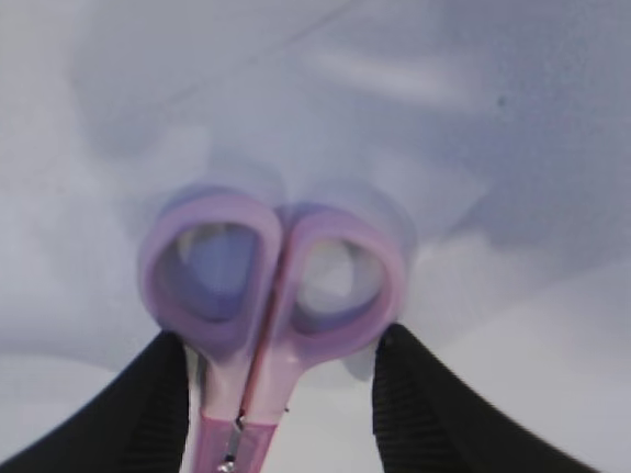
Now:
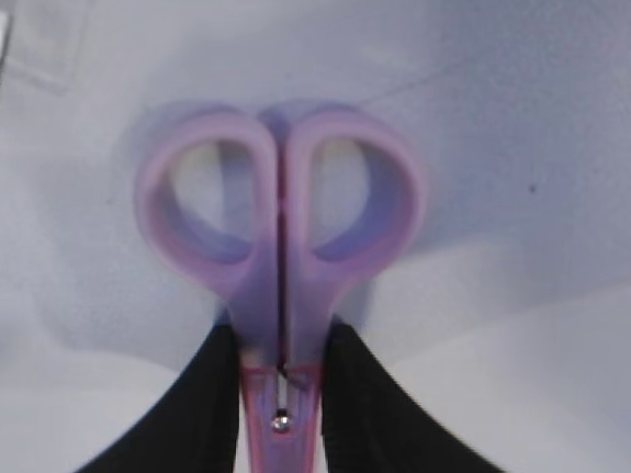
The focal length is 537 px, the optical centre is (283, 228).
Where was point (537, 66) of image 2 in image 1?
out of view
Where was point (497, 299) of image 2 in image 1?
[487, 199]
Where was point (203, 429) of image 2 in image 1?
on the gripper
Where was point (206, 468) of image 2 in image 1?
on the gripper
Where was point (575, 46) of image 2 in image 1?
out of view
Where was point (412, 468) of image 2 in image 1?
on the gripper
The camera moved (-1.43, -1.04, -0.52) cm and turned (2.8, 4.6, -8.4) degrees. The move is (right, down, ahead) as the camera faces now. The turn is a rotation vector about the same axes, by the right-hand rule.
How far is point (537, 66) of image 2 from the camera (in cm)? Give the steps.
In image 1: out of view, so can't triangulate
Depth by eye ~ 9.4 cm
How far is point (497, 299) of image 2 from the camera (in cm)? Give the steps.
In image 1: (487, 199)
Lens distortion: small
Without the rotation = (487, 199) rotated by (-2.8, -4.6, 8.4) degrees = (439, 252)
Disparity in x = 439 - 497 = -58 px
Pixels from centre = 439 - 283 = 156 px
Depth = (focal length * move right - pixels from centre * move ahead) / disparity = (537 * (-1.43) - 156 * (-0.52)) / (-58) = (-767.91 - (-81.12)) / (-58) = -686.79 / (-58) = 11.8 cm
